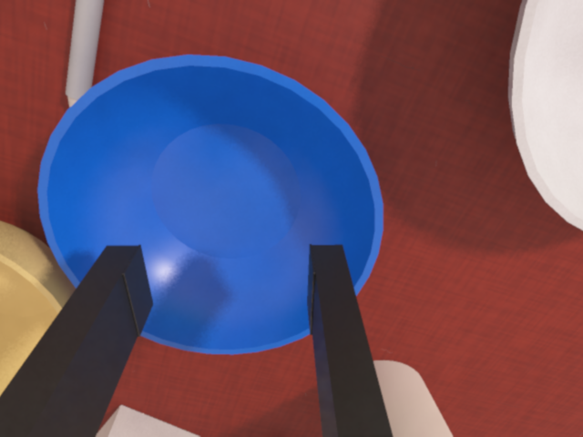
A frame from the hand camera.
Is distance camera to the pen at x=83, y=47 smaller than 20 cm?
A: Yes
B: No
A
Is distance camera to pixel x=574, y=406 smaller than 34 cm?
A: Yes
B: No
A
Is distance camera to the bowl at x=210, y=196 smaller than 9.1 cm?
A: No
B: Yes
A
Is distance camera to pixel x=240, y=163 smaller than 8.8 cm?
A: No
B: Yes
A
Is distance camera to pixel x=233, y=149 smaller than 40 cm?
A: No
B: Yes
B
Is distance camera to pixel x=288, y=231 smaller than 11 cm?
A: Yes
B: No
B
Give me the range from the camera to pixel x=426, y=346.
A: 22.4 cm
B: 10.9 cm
A
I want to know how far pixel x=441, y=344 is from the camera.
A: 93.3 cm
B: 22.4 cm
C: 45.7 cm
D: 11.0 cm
B
